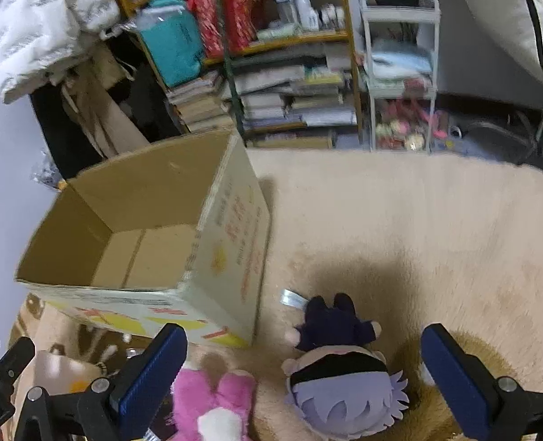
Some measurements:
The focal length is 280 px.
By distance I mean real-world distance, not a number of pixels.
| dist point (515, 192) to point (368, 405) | 28.8 cm |
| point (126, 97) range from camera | 93.5 cm |
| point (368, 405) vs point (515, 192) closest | Point (368, 405) |
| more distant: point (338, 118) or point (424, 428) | Point (338, 118) |
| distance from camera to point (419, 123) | 84.8 cm |
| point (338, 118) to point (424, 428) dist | 94.3 cm |
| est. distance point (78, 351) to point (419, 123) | 109.5 cm |
